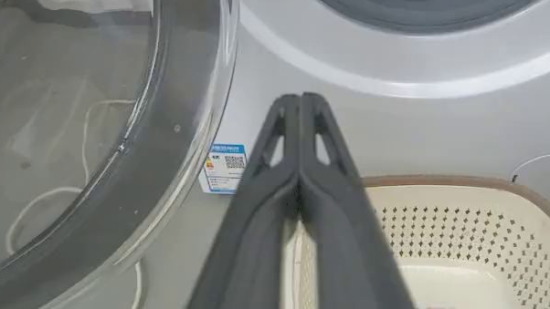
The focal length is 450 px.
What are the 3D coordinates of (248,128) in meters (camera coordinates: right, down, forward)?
(-0.034, -0.034, 0.592)

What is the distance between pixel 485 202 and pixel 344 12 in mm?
288

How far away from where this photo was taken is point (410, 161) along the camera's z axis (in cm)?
59.5

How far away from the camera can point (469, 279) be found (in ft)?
1.973

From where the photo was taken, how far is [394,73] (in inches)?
20.14

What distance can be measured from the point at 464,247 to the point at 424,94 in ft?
0.725

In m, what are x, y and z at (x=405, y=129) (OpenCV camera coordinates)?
(0.164, -0.030, 0.555)

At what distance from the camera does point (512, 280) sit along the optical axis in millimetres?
573

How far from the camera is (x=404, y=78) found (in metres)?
0.514

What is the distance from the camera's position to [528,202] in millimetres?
505

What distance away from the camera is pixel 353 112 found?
0.545 meters

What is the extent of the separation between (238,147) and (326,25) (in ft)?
0.724

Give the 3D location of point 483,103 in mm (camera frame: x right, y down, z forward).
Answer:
(245, -58, 505)

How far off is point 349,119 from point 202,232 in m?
0.296

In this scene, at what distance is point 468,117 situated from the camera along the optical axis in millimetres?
524

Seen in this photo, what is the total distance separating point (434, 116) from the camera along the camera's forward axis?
531 mm
